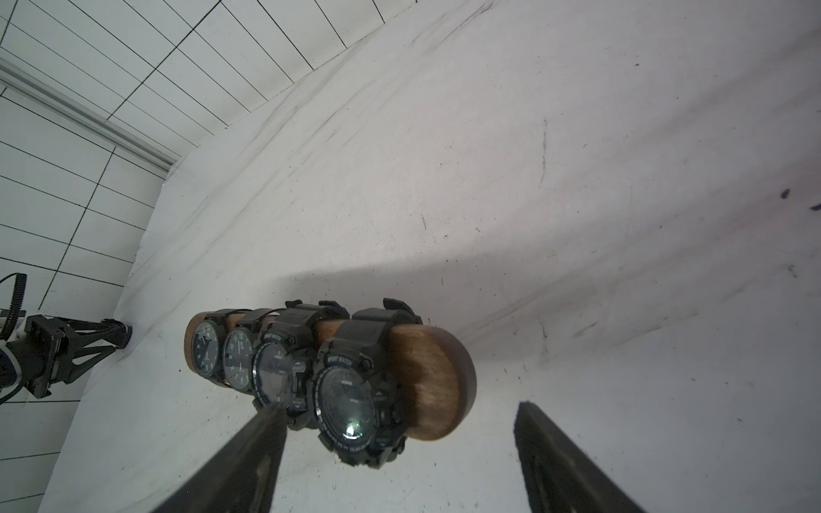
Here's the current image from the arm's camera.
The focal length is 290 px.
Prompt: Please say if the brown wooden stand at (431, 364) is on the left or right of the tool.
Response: Should be right.

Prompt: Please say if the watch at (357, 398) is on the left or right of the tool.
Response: Should be left.

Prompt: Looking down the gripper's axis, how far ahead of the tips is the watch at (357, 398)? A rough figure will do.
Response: Estimated 3 cm.

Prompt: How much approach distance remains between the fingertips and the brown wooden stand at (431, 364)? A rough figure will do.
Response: 4 cm.

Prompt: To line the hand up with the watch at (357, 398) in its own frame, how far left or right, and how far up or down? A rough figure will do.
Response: You'd move 2 cm left and 3 cm down.

